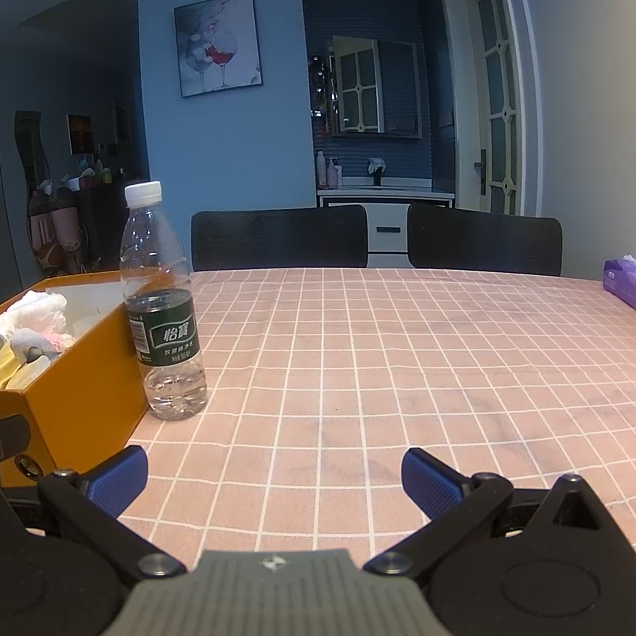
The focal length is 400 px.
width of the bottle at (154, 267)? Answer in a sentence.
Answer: Width-wise, the bottle at (154, 267) comes in at 5.7cm.
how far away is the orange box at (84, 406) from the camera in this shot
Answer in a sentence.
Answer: In this image, the depth of the orange box at (84, 406) is roughly 27.3cm.
